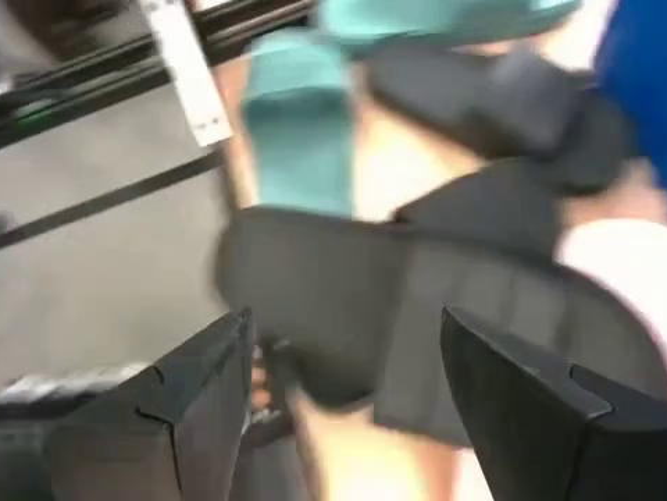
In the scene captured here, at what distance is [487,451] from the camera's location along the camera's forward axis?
88 millimetres

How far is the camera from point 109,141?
1.660m

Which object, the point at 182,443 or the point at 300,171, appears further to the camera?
the point at 300,171

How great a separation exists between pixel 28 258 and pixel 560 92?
1651mm

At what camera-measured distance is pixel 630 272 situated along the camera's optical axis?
296 mm

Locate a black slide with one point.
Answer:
[431,334]

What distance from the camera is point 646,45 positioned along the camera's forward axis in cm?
32.0

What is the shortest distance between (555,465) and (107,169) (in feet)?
5.837

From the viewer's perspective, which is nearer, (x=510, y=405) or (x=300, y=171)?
(x=510, y=405)

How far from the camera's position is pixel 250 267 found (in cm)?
29.2

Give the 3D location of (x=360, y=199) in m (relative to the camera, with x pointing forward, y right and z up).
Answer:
(0.387, 0.022, 0.043)

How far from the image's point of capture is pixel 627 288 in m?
0.289

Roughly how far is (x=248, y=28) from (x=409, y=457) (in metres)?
0.450

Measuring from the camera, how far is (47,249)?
4.840 feet

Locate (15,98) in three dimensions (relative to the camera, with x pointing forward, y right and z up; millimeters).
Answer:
(485, -353, 169)

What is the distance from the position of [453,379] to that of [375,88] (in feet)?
1.165

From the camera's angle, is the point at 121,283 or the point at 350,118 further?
the point at 121,283

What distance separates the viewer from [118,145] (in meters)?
1.644
